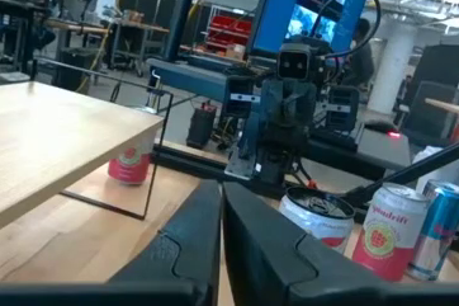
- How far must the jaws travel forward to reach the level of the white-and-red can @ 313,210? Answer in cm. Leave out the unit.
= 17.3
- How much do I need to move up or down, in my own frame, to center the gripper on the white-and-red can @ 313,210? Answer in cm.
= down 10.8
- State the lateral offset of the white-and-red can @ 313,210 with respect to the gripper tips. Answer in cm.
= right 8.7
